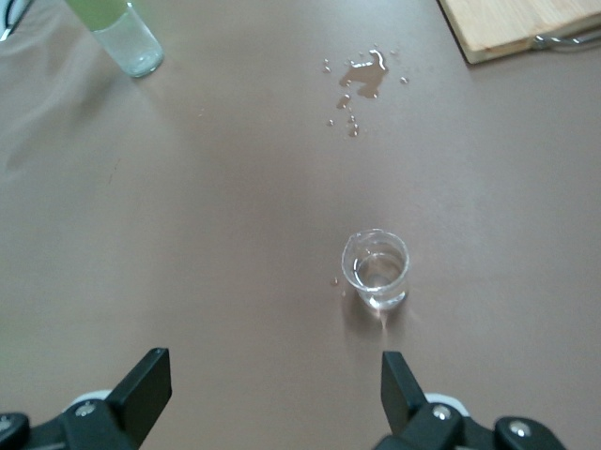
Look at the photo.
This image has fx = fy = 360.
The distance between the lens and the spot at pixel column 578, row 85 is 34.5 cm.
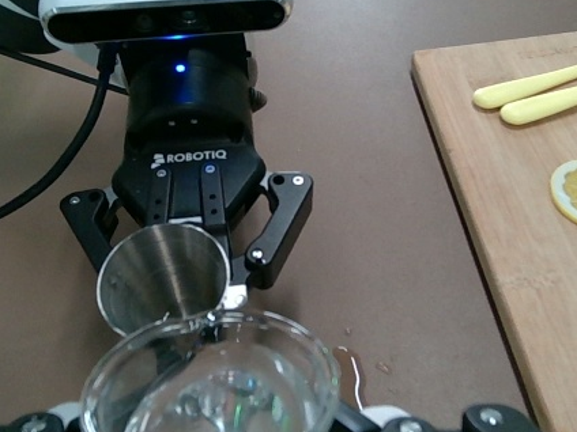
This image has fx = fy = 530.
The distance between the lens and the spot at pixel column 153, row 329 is 13.3 cm.
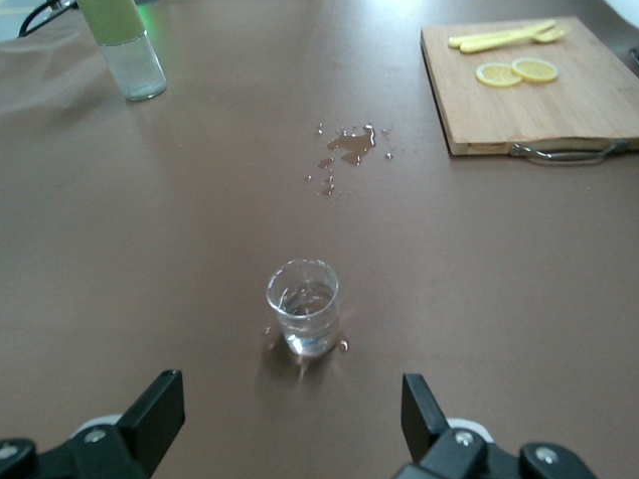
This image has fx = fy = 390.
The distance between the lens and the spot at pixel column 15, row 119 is 59.8 cm.
